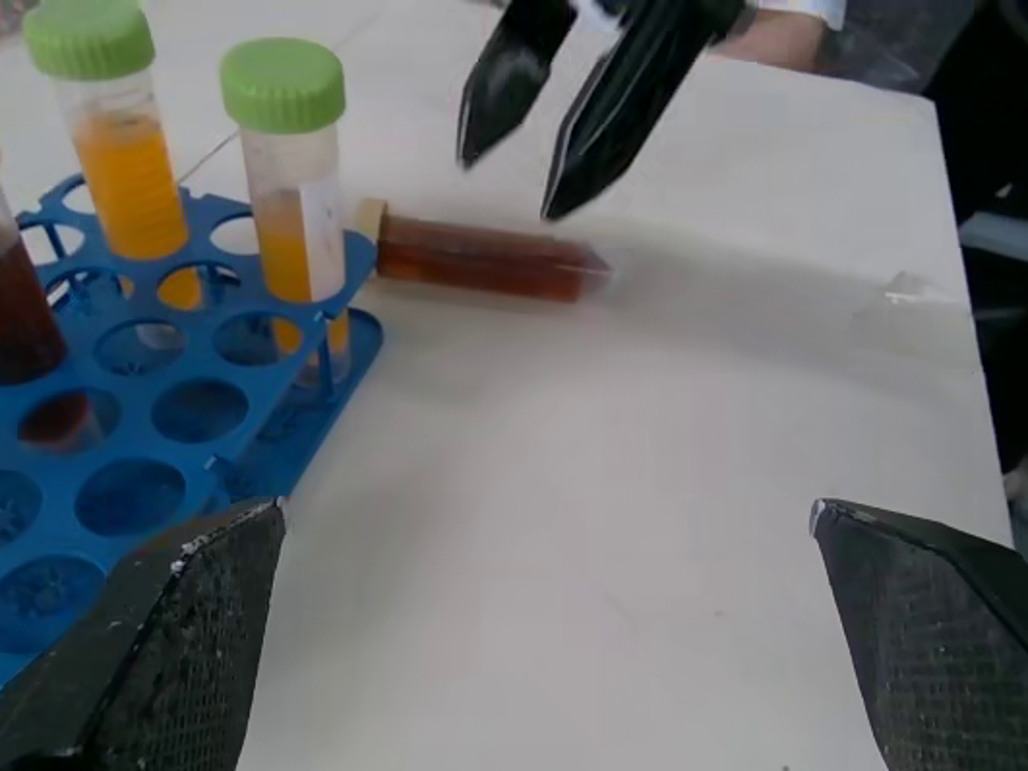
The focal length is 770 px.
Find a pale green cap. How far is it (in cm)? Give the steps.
Position in the image: (80, 39)
Edges: (26, 40), (151, 40)
Size in pixels = 151 − 26 = 125 px
Physical size ≈ 3.5 cm
Distance from the camera = focal length × physical size / size in pixels = 770 × 3.5 / 125 = 21.6 cm
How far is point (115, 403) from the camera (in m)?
0.230
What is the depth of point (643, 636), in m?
0.239
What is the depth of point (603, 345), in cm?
33.1
